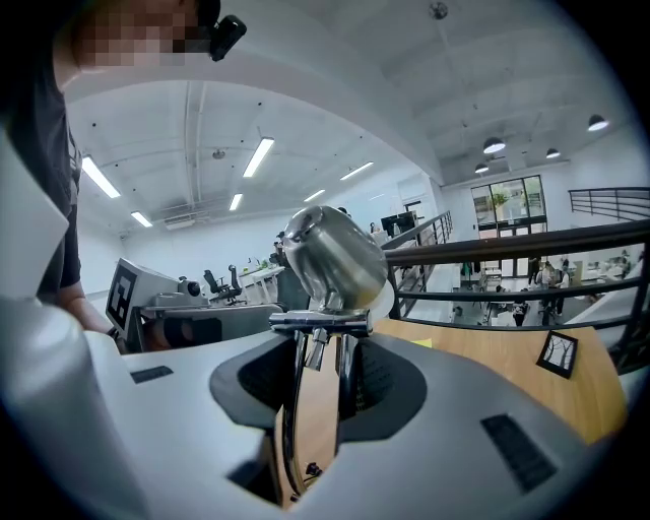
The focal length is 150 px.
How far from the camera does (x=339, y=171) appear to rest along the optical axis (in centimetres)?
539.2

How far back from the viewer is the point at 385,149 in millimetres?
4328

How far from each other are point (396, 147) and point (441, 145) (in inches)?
168.37

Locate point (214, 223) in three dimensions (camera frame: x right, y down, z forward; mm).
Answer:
(-4224, -1249, 5147)

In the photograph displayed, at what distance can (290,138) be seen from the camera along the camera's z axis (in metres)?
3.157

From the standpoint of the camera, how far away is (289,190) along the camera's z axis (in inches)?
248.26

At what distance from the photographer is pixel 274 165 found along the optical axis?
4.197 m

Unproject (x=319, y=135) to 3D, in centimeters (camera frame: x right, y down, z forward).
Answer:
(-11.7, -305.4, 329.6)

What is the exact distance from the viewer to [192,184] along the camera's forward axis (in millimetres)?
3181

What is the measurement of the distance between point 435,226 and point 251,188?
595.9 centimetres

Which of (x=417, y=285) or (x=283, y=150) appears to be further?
(x=283, y=150)

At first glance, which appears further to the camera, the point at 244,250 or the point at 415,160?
the point at 244,250

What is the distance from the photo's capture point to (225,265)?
211.08 inches

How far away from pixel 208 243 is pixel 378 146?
6960 millimetres

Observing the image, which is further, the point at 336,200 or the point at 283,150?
the point at 336,200

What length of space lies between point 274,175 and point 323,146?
1.992 m

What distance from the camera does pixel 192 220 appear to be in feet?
14.174
